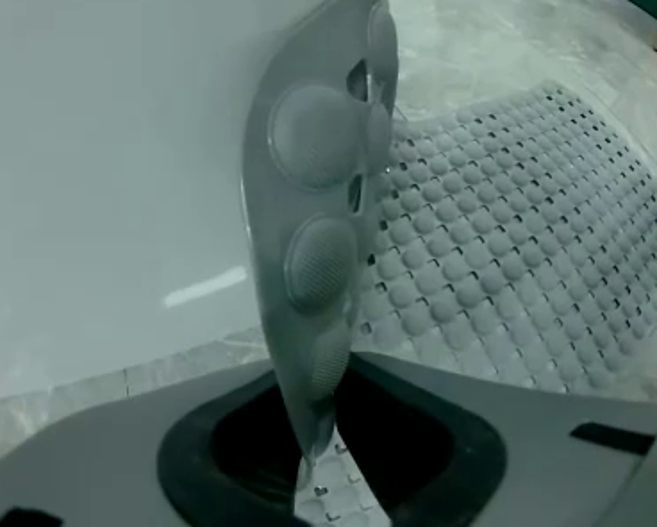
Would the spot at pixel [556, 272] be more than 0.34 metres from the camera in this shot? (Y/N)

N.

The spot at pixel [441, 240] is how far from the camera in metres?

0.251

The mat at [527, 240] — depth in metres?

0.243

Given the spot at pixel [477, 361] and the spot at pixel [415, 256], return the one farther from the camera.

spot at pixel [415, 256]

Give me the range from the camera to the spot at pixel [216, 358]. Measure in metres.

0.231

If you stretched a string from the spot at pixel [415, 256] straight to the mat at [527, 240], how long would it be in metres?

0.124

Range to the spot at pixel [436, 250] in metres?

0.248

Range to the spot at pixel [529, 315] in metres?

0.220

